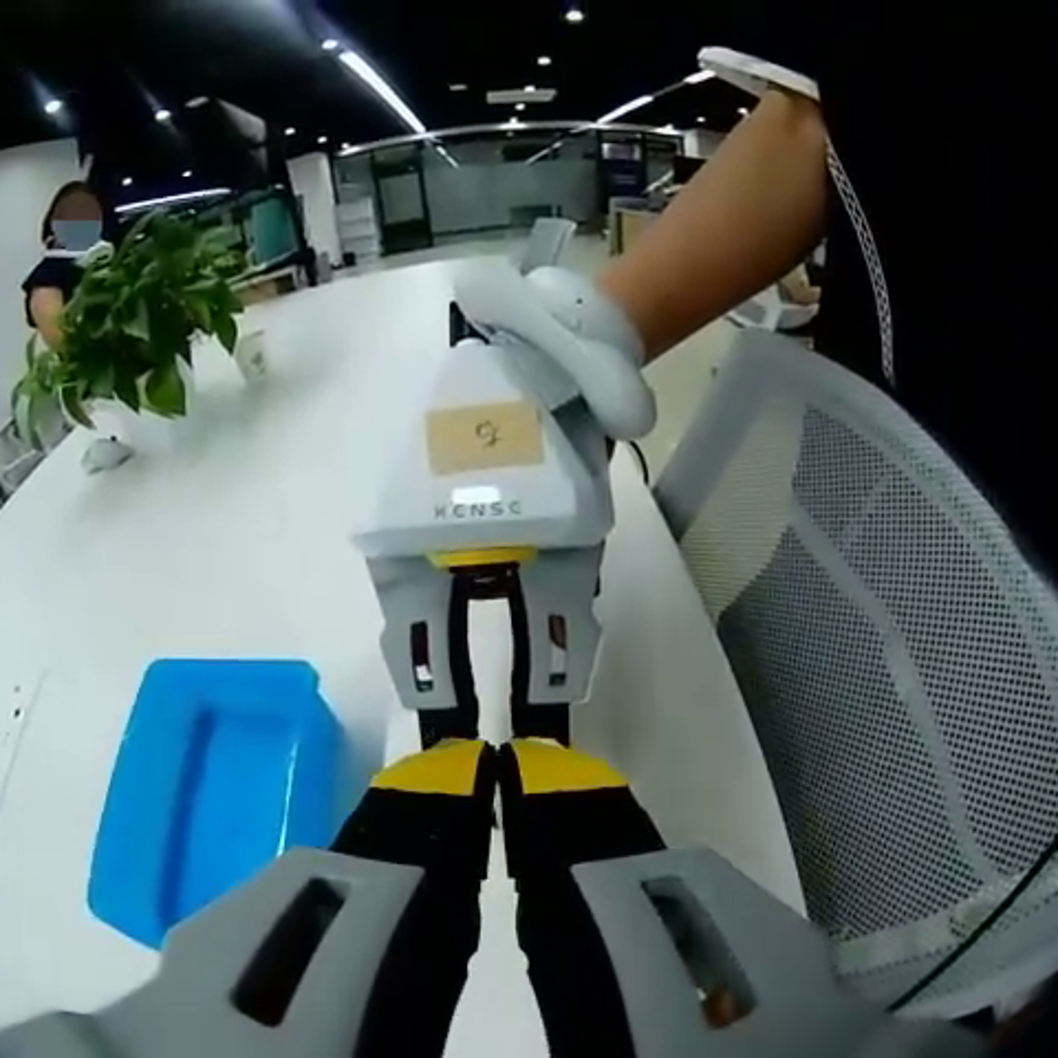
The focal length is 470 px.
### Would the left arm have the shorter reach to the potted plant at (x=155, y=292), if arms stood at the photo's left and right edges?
Yes.

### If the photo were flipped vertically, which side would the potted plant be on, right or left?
Left.

